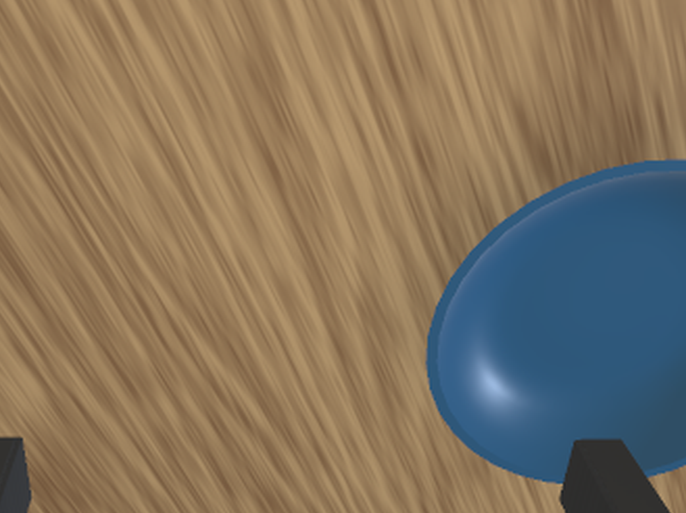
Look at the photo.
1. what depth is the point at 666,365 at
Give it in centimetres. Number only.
25.8
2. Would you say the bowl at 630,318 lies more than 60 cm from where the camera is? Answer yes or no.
No
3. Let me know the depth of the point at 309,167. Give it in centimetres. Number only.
22.0
